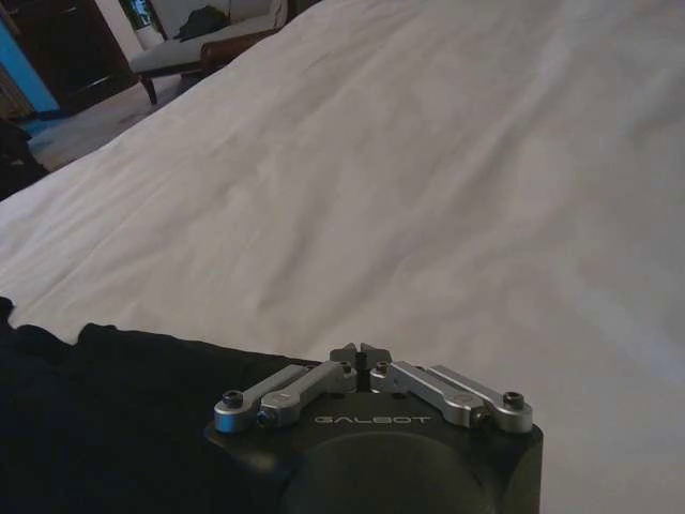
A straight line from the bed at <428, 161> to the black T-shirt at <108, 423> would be 33.5 cm long.
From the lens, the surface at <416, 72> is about 59.2 cm away.
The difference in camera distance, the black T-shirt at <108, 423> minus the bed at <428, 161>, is -14.8 cm.
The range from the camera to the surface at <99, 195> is 55.8 cm.
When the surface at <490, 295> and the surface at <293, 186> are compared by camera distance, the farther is the surface at <293, 186>.
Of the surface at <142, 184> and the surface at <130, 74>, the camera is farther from the surface at <130, 74>.
